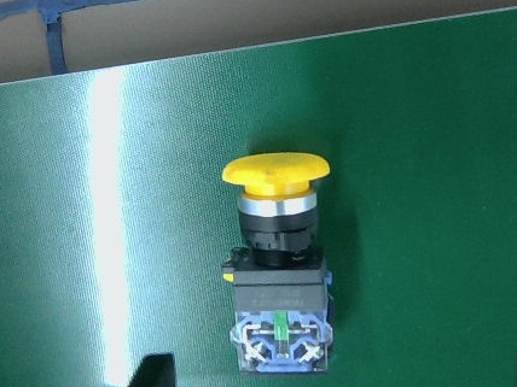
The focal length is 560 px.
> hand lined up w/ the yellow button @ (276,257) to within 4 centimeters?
Yes
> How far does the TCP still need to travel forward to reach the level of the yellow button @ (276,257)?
About 4.6 centimeters
